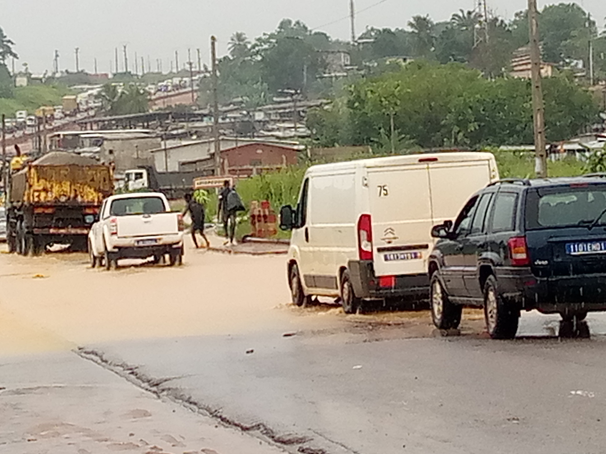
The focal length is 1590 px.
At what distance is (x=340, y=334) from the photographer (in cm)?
1849

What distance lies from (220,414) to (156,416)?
55 centimetres

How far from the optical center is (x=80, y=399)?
1406 cm

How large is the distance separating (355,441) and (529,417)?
51.9 inches

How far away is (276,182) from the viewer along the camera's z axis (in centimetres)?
5202

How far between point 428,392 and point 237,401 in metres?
1.62

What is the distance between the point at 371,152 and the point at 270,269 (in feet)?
96.4

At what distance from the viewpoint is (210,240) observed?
50.0m

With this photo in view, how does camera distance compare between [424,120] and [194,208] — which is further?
[424,120]

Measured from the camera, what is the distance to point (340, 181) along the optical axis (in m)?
21.0

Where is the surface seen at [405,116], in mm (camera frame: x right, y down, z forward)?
(4824, -5230, 74689)

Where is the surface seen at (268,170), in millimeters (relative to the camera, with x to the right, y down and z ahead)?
(-1430, -2316, 65174)

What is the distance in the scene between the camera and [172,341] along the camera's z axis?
1931cm

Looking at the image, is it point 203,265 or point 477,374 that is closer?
point 477,374

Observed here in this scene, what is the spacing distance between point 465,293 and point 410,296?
321cm

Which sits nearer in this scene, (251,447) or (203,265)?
(251,447)

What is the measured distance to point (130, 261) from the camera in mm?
38845

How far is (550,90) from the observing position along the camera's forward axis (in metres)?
76.1

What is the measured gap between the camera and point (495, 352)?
15.4 m

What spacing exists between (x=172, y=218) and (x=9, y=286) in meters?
4.95

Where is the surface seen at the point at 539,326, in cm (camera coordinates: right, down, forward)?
(269, 113, 1809)

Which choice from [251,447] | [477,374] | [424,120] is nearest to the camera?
[251,447]

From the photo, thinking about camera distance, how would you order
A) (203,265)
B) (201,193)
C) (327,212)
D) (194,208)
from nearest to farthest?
(327,212)
(203,265)
(194,208)
(201,193)
